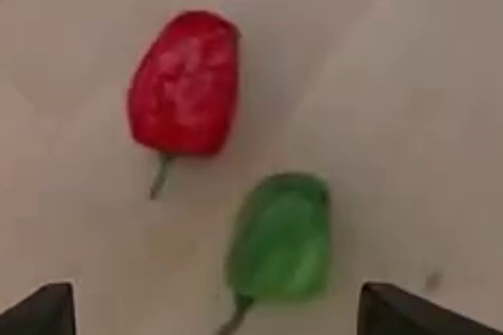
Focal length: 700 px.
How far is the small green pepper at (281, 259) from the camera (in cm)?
15.6
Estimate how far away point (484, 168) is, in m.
0.17
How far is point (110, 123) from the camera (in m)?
0.18
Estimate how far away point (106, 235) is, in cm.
17.9
